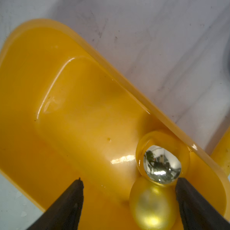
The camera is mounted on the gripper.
Looking down the gripper's axis, how far ahead of the tips is the yellow tray at column 47, row 119, in m? Answer in a sentence. -> In the pointing direction, the distance still to close between the jaws and the yellow tray at column 47, row 119 is 0.105 meters.
Fingertips: closer than 0.1 meters to the matte gold ornament at column 152, row 205? Write 1 for yes and 0 for no. -> 1
pointing line of jaws within 0.02 meters of the mirrored ornament at column 162, row 164
Write 1 for yes and 0 for no. -> 0
